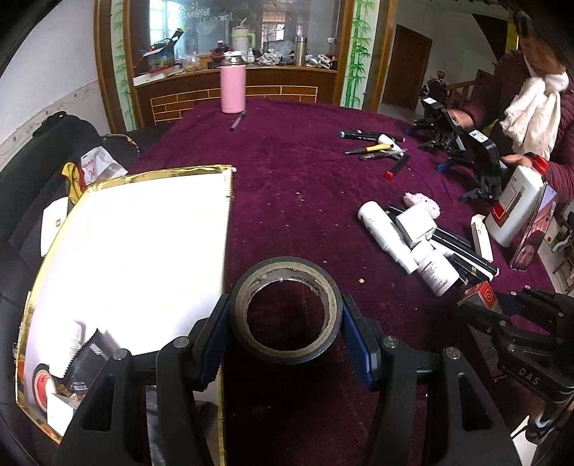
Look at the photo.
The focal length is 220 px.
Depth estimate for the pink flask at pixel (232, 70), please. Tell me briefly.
Close to 42.4 cm.
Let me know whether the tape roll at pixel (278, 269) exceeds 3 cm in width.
yep
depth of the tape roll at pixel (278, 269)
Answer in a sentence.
The tape roll at pixel (278, 269) sits about 12.1 cm away.
